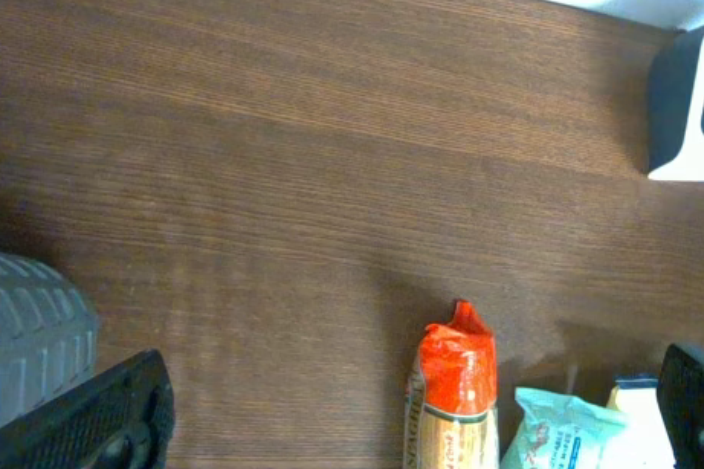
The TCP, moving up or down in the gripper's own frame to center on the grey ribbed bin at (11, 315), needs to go 0.079 m down.
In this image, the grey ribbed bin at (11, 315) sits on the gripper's left.
